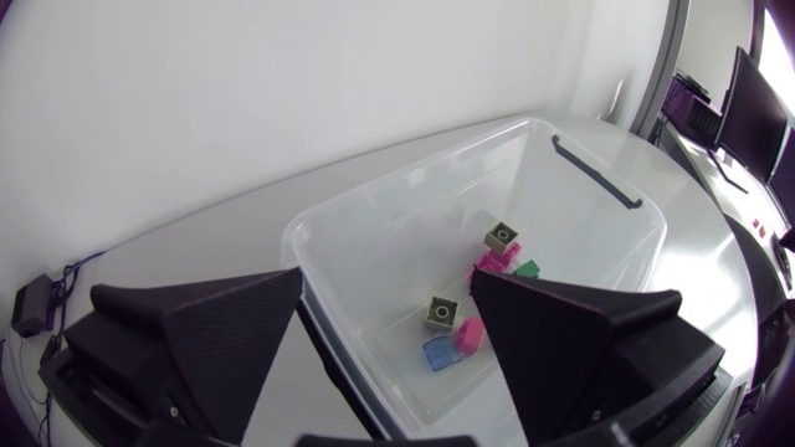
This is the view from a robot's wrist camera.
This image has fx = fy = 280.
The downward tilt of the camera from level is 50 degrees.
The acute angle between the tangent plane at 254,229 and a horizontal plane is 0 degrees.
